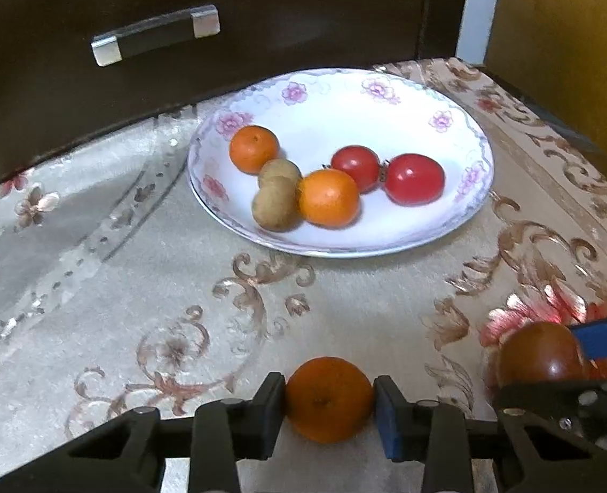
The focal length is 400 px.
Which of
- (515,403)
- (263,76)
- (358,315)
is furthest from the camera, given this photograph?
(263,76)

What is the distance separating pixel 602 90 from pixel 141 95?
0.749 metres

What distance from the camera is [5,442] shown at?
14.4cm

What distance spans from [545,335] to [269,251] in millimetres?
148

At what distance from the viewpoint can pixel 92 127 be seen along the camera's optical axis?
0.908 feet

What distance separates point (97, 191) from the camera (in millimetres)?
260

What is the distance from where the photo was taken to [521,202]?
0.778 ft

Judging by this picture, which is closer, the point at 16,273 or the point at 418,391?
the point at 418,391

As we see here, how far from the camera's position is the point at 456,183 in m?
0.226

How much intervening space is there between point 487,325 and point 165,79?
10.99 inches

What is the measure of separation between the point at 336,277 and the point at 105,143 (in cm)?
21.6

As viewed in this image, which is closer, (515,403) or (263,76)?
(515,403)

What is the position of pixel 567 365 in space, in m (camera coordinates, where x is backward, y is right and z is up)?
(-0.127, 0.105, -0.045)

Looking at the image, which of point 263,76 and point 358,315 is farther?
point 263,76

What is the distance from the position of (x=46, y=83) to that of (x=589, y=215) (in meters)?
0.406

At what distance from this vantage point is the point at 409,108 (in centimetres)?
27.5

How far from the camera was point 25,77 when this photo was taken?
22.3 centimetres

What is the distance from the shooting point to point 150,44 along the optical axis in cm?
23.9

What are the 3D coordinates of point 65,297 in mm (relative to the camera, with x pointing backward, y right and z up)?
(-204, -141, -26)

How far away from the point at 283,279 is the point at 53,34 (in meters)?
0.242

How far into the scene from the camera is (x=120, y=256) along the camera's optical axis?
22.3 centimetres

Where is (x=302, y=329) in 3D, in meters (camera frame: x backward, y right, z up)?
(-0.190, 0.000, -0.040)

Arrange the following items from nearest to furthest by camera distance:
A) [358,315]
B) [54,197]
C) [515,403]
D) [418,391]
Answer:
[515,403]
[418,391]
[358,315]
[54,197]
